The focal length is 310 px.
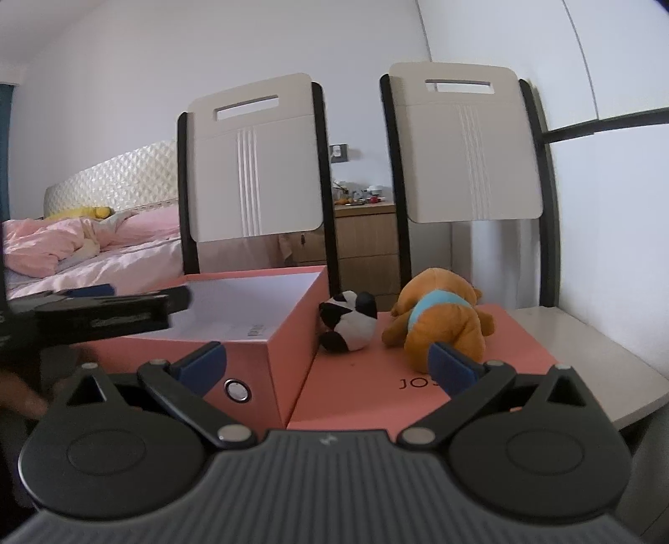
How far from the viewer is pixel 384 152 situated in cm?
137.4

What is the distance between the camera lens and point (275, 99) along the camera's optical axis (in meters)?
0.591

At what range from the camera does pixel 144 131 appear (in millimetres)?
1468

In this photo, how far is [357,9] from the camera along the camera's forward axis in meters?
1.206

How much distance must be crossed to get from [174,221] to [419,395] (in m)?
1.083

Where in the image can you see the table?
(606, 347)

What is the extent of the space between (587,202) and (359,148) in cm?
111.9

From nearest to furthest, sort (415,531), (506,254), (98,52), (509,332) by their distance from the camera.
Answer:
(415,531)
(509,332)
(506,254)
(98,52)

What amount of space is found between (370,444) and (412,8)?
1.846m

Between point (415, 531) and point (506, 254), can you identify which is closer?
point (415, 531)

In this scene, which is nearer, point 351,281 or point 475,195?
point 475,195

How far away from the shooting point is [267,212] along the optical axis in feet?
1.999

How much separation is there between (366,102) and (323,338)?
4.257ft

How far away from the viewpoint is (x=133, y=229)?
42.76 inches

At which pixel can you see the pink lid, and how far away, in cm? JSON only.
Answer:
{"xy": [367, 385], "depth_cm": 32.0}

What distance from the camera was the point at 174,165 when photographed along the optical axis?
1.379 m

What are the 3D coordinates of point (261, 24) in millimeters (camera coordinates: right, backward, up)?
(-345, -1279, 1326)

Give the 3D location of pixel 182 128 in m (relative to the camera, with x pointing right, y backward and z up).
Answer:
(-0.325, -0.608, 0.323)

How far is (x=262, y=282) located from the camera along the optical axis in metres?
0.590
